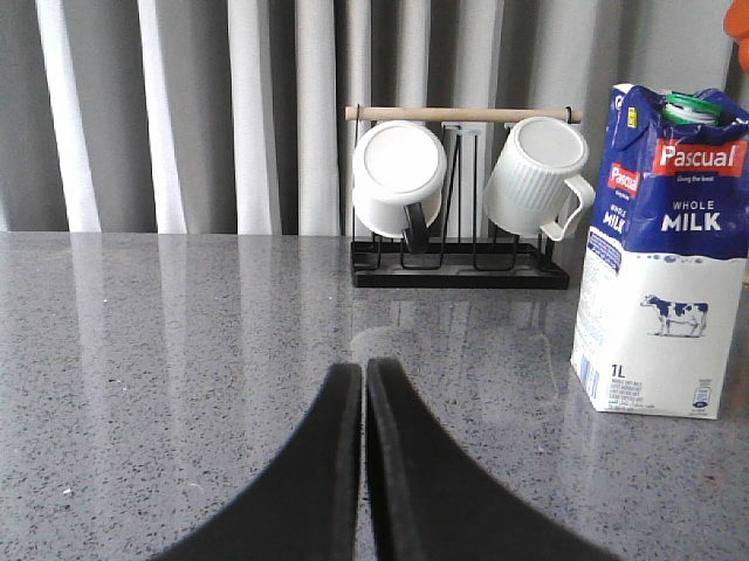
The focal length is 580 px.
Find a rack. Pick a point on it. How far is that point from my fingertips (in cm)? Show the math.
Where the fingertips would meet: pixel (372, 420), depth ~ 11.6 cm
Rack: pixel (493, 262), depth ~ 66.5 cm
Forward = object depth - fingertip depth = 66.5 - 11.6 = 54.9 cm
Right of the fingertips ~ 13.8 cm
Down from the fingertips ~ -2.7 cm
Straight-line distance = sqrt(forward**2 + right**2 + down**2) = sqrt(54.9**2 + 13.8**2 + (-2.7)**2) = 56.7 cm
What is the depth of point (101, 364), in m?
0.421
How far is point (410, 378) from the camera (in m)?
0.410
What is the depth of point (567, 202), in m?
0.573
